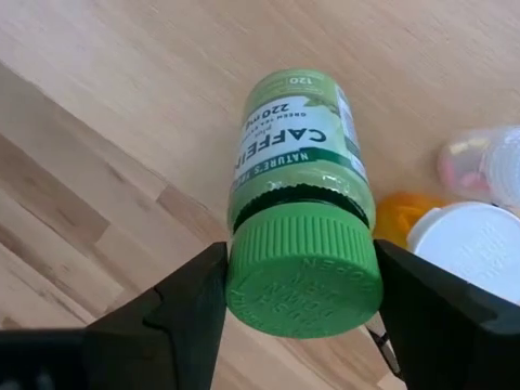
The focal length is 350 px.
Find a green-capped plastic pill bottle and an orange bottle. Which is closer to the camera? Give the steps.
Green-capped plastic pill bottle: pixel (304, 291), depth ≈ 8.8 cm
Orange bottle: pixel (404, 206), depth ≈ 17.4 cm
Depths: 8.8 < 17.4
Answer: green-capped plastic pill bottle
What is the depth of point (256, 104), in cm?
13.5
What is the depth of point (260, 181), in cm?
10.2
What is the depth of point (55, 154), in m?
0.326
